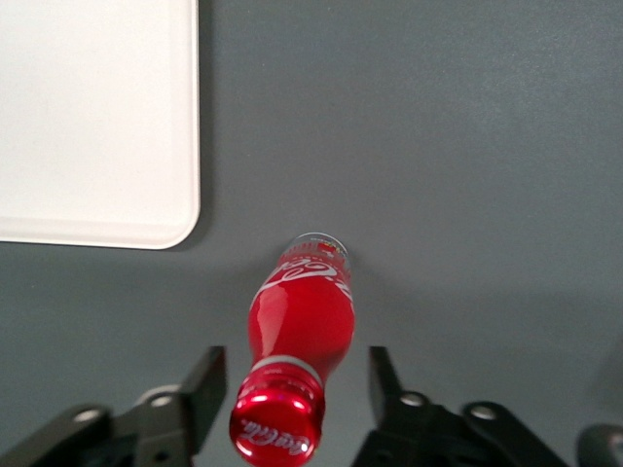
real distance the spot at (345,219) to the spot at (360,378) ... 5.2 inches
the spot at (371,52) distance from viewpoint ... 10.3 inches
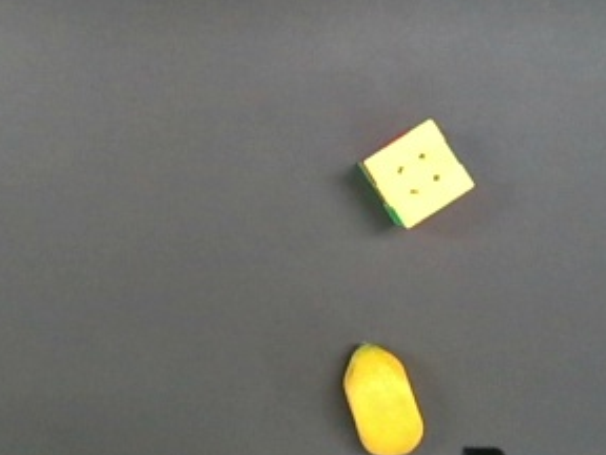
real distance the spot at (55,268) to the spot at (562,209) ... 15.5 inches
the spot at (198,70) distance from viewpoint ... 24.3 inches
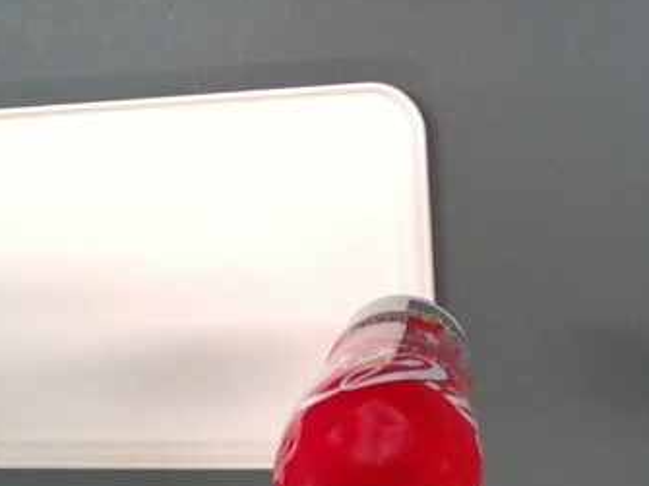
real distance the spot at (307,378) to the spot at (436,452) ... 14.7 inches
the spot at (436,452) distance from viewpoint ... 6.7 inches
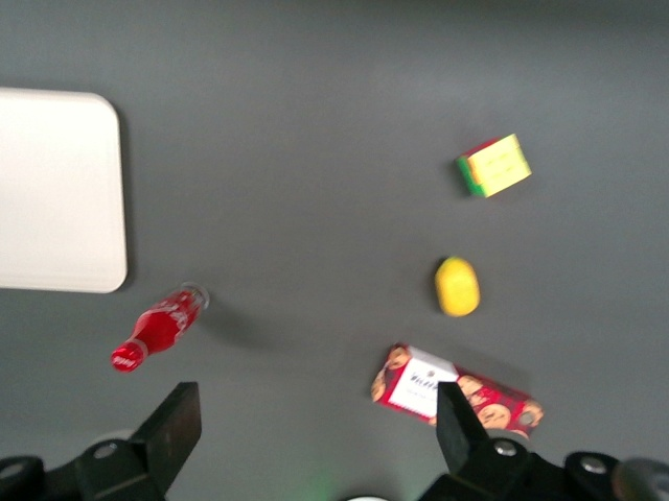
real distance the spot at (571,425) to the spot at (309,377) ... 16.9 inches
the spot at (571,425) distance from viewpoint ... 25.3 inches
